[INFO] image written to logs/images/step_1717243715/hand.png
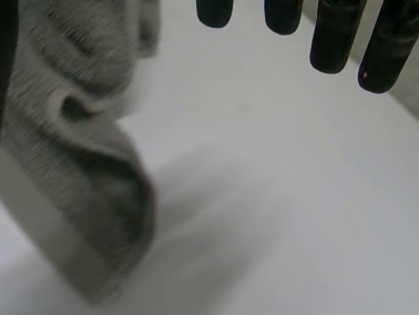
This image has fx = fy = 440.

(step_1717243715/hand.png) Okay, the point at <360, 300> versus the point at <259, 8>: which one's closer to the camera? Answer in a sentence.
The point at <360, 300> is in front.
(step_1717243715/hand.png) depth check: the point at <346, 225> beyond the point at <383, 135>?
no
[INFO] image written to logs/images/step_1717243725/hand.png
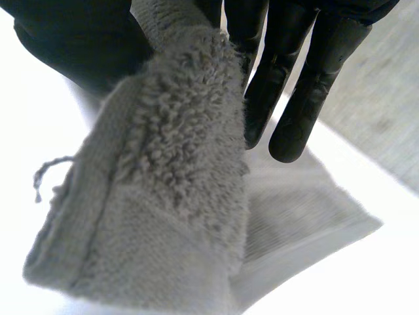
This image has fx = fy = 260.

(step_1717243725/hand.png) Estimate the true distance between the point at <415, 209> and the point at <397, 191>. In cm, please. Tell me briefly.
Estimated: 4.0 centimeters.
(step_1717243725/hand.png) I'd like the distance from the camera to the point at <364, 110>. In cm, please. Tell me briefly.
Roughly 54.3 centimeters.
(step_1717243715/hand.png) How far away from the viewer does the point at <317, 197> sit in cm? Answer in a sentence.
The camera is 40.5 centimeters from the point at <317, 197>.
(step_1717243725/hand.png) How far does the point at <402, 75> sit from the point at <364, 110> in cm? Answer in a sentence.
The distance is about 9.0 centimeters.
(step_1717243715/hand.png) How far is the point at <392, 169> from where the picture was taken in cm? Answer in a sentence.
The camera is 51.8 centimeters from the point at <392, 169>.
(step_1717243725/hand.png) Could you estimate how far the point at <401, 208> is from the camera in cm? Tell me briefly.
42.5 centimeters from the camera.
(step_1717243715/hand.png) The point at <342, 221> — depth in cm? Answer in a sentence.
That's 40.3 centimeters.
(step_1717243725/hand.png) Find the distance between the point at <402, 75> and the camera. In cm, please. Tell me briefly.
Somewhere near 49.2 centimeters.
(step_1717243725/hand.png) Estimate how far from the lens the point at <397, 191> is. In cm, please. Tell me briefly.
Around 47.6 centimeters.
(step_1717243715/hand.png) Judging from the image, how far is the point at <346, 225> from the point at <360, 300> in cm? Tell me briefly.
Just about 7.2 centimeters.
